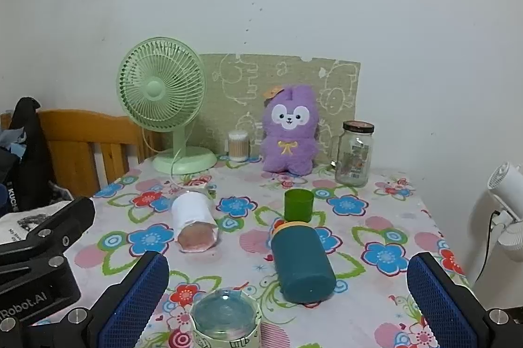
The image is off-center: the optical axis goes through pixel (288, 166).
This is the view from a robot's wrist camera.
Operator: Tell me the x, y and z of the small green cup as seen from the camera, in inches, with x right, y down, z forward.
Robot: (0.8, 2.0, 20.4)
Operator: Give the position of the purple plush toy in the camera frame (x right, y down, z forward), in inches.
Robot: (0.3, -5.5, 27.3)
